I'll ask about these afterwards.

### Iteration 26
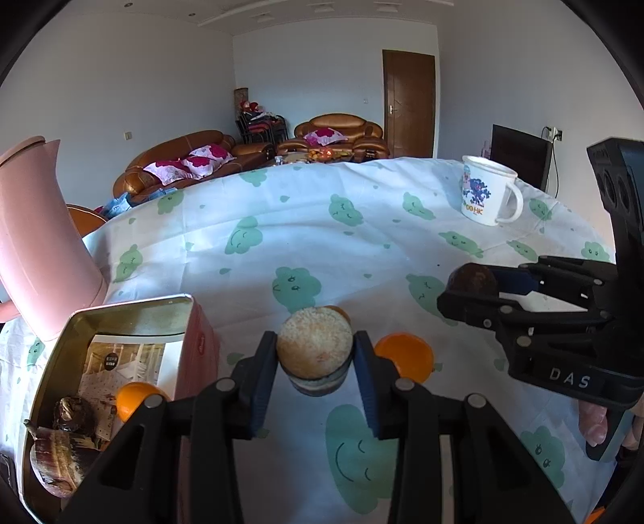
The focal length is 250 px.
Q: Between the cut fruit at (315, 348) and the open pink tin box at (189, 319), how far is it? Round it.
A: roughly 8 cm

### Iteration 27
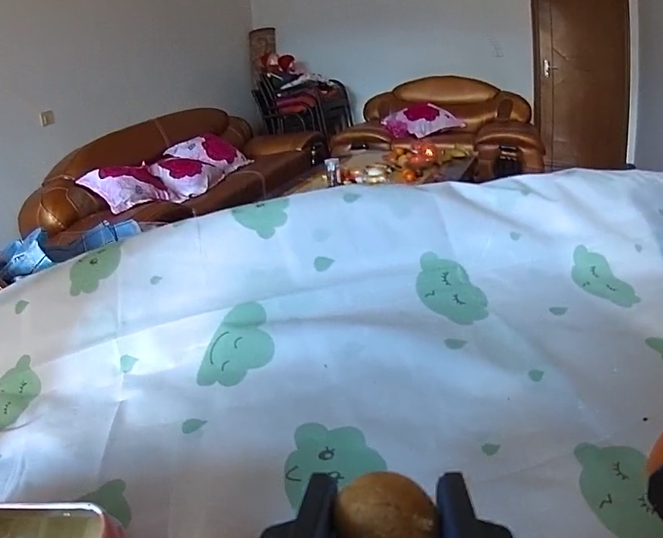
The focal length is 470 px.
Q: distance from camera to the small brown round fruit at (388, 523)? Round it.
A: 9 cm or so.
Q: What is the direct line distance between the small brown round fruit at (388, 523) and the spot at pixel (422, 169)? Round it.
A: Roughly 199 cm in a straight line.

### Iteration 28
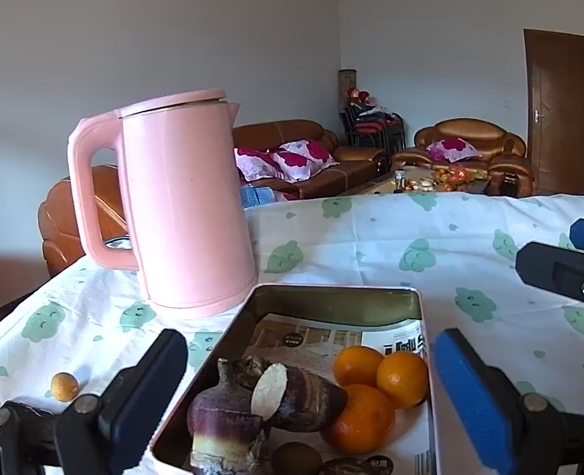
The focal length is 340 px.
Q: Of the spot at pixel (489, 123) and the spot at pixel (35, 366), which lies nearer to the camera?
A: Closer: the spot at pixel (35, 366)
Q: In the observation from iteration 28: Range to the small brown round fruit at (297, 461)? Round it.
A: Close to 16 cm.
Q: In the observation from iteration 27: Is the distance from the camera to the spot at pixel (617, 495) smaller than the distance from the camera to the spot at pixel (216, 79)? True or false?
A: true
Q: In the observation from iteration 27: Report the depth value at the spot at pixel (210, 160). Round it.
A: Approximately 280 cm.
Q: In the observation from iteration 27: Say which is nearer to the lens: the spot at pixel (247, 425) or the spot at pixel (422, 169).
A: Looks like the spot at pixel (247, 425).
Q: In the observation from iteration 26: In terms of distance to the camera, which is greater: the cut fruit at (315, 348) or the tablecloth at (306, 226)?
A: I think the tablecloth.
